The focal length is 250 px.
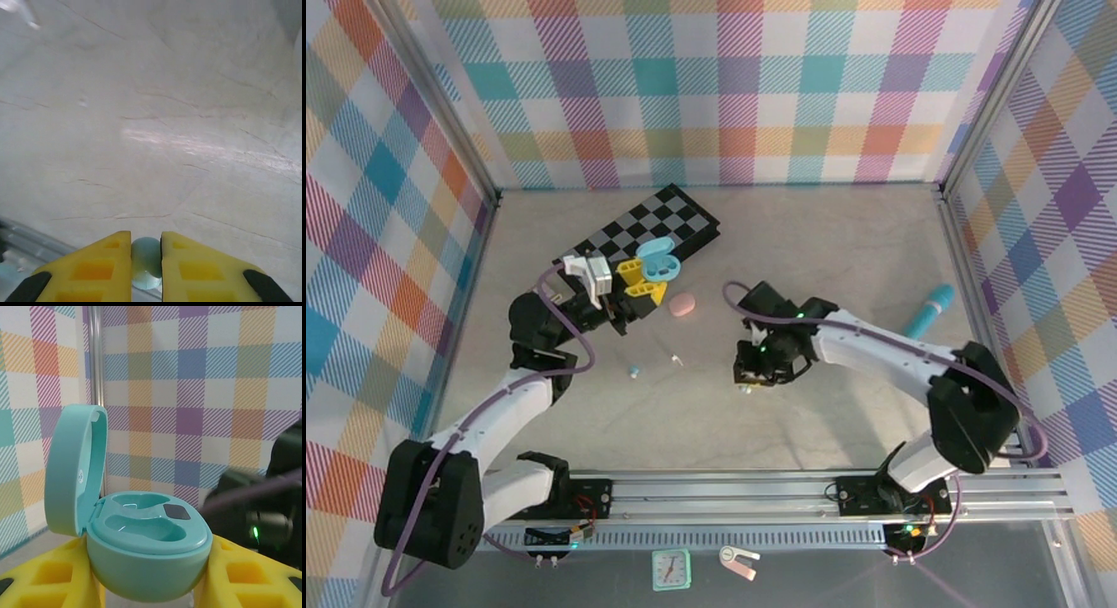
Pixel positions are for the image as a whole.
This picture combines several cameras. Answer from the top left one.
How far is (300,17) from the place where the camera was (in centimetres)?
11.2

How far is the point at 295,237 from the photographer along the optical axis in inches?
6.10

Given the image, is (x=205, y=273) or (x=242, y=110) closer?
(x=205, y=273)

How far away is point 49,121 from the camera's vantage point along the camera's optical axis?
0.198m

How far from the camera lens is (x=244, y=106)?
5.34 inches

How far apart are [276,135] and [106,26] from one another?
0.380ft

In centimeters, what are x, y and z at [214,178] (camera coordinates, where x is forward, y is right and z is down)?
(16.1, 4.1, 1.8)

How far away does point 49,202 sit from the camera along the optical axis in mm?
243

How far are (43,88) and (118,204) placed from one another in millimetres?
109

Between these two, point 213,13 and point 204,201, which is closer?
point 213,13

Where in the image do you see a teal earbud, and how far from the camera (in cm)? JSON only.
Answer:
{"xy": [146, 269], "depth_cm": 8.5}

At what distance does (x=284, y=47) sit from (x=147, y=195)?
0.127 metres

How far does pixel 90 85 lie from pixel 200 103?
0.252 ft

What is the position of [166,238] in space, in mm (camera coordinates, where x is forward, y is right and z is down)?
(82, 5, 29)

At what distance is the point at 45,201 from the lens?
0.804ft

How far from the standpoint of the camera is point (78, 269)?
68 mm

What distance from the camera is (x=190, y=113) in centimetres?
14.9
